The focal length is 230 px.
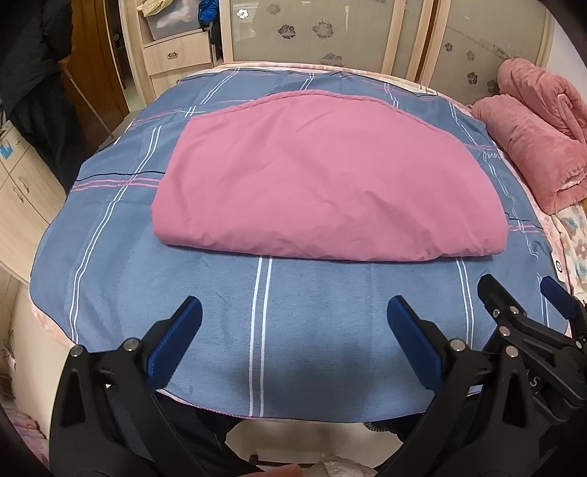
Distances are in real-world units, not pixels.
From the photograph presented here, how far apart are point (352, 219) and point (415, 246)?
0.107 meters

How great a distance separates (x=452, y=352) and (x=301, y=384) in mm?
227

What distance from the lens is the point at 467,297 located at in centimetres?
27.7

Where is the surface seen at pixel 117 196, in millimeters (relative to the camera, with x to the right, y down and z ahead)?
(-349, -77, 347)

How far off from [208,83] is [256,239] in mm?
720

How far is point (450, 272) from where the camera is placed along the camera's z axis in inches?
11.82

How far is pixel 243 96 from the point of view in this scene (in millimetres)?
580

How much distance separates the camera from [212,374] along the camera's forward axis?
23.5cm

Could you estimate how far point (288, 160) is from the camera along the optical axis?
34.7 cm

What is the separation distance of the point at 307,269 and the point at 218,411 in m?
0.232

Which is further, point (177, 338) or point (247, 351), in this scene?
point (247, 351)

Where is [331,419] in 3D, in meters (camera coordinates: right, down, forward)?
(0.048, 0.230, 0.211)

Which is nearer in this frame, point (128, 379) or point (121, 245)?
point (128, 379)

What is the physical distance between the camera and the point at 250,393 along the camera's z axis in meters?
0.227

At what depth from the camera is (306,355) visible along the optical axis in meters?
0.253

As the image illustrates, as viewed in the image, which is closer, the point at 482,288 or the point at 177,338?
the point at 177,338

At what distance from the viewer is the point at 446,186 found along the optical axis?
301 millimetres

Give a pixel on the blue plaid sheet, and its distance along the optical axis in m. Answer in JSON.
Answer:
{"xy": [257, 330], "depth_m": 0.268}
